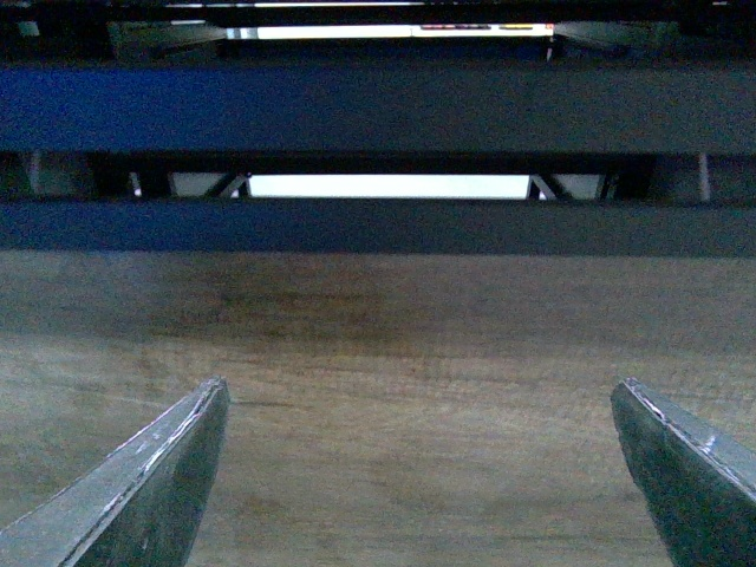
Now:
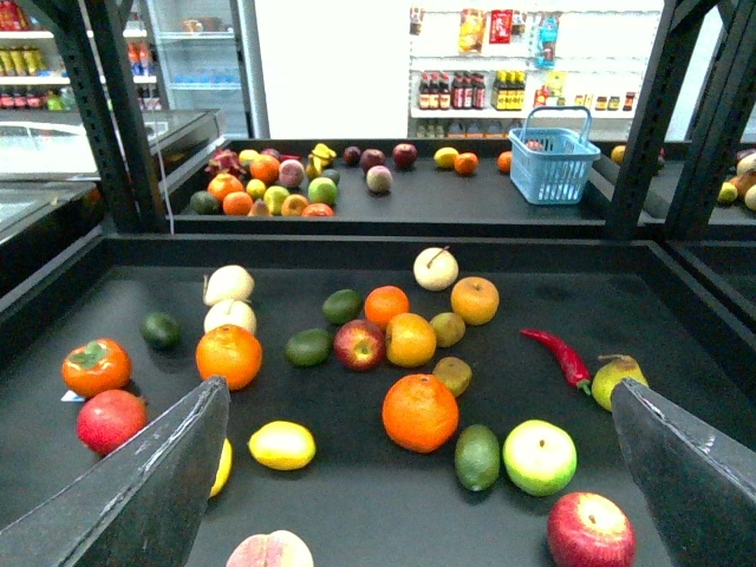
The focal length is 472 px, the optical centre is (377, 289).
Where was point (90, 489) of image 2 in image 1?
on the gripper
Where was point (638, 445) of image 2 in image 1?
on the gripper
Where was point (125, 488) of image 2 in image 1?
on the gripper
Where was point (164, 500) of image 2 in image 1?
on the gripper
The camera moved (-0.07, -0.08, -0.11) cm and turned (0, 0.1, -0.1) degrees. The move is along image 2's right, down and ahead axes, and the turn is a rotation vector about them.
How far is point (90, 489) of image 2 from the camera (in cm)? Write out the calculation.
In image 1: it moves with the camera, so can't triangulate
Estimated depth ~ 6.6 cm
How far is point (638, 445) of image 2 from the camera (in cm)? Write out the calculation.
In image 1: it moves with the camera, so can't triangulate
Estimated depth ~ 9.0 cm
